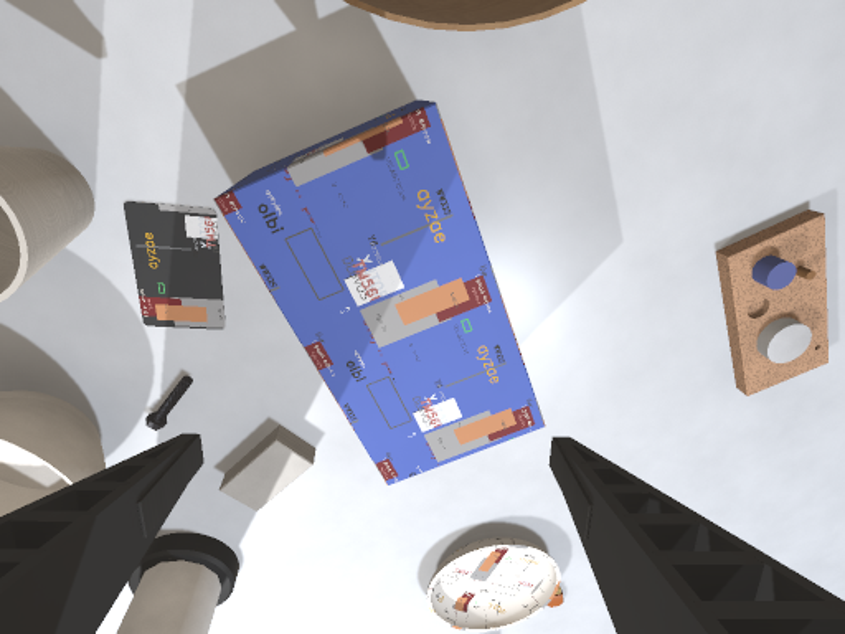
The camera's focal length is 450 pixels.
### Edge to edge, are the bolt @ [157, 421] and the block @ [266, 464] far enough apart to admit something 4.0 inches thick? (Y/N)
N

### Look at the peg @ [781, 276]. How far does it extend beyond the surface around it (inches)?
0.6 inches

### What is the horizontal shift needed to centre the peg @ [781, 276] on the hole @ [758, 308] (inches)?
1.3 inches

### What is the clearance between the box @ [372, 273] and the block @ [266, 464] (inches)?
2.7 inches

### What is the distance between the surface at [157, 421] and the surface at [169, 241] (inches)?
5.5 inches

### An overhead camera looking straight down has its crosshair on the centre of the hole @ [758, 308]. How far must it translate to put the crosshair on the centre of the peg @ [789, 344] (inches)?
1.5 inches

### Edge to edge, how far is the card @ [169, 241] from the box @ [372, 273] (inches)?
1.4 inches

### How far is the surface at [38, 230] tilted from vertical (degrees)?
8 degrees

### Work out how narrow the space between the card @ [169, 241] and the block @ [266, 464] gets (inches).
3.6 inches

